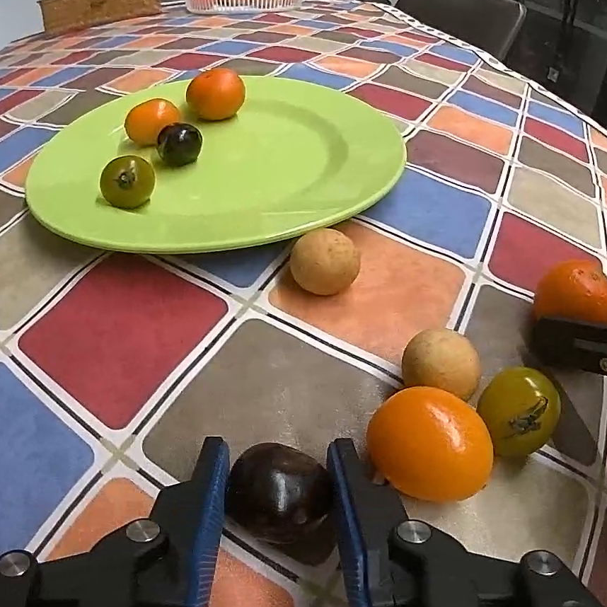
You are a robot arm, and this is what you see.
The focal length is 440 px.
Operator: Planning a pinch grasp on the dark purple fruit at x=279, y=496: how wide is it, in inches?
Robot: roughly 1.1 in
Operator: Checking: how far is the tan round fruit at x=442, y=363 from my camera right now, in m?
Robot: roughly 0.127 m
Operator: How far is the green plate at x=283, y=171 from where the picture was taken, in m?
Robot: roughly 0.228 m
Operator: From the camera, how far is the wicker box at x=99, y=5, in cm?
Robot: roughly 64.0 cm
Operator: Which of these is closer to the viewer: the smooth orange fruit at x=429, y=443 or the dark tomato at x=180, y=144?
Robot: the smooth orange fruit
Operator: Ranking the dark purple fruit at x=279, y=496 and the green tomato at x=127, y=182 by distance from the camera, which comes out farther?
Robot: the green tomato
